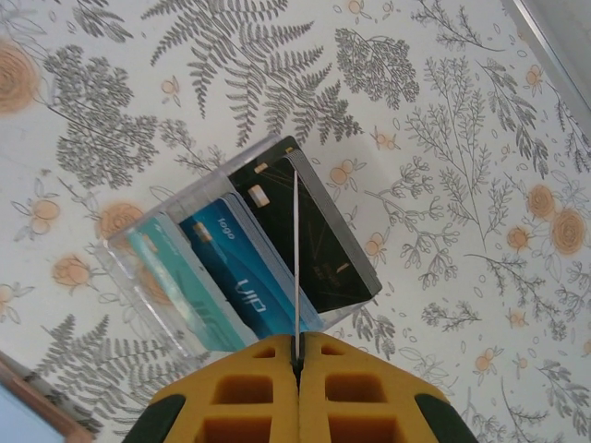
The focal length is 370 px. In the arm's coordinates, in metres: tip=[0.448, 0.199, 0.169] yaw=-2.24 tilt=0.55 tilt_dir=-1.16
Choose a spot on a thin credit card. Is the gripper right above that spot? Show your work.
Thin credit card: at (238, 269)
Going straight down, the gripper lands at: (244, 288)
Error right in the picture ≈ -0.004 m
Error up in the picture ≈ 0.010 m
Picture right, in the arm's axes = (cos(yaw), sin(yaw)) = (cos(-2.24), sin(-2.24)) = (-0.620, -0.784)
Picture up, in the arm's axes = (-sin(yaw), cos(yaw)) = (0.784, -0.620)
Move = error right × picture right + error up × picture up = -0.004 × (-0.620, -0.784) + 0.010 × (0.784, -0.620) = (0.010, -0.003) m
New position = tip + move = (0.448, 0.199) + (0.010, -0.003) = (0.458, 0.196) m
Distance to move = √(0.010² + (-0.003)²) = 0.010 m
Lined up (within 0.02 m)? 0.010 < 0.02, so yes
